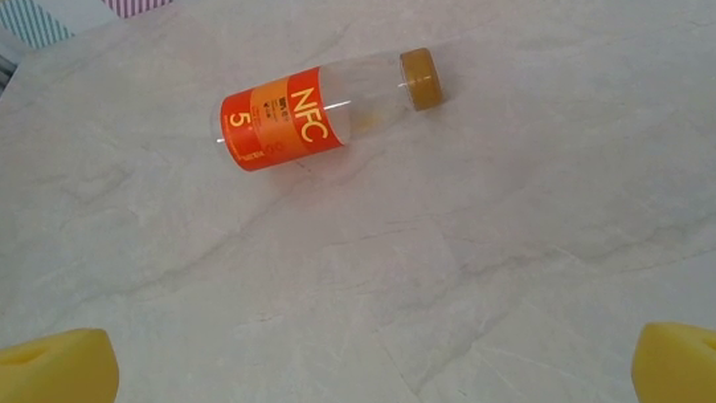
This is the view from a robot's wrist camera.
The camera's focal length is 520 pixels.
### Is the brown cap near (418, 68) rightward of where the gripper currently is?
Yep.

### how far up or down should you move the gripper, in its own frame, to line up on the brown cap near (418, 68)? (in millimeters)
Down: 25 millimeters.

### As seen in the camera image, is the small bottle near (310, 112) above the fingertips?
Yep.

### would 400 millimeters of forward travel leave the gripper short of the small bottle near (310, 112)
Nope.

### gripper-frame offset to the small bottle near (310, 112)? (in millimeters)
Left: 38 millimeters, down: 52 millimeters, forward: 251 millimeters.

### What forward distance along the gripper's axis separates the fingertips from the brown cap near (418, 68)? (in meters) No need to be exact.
0.26 meters.

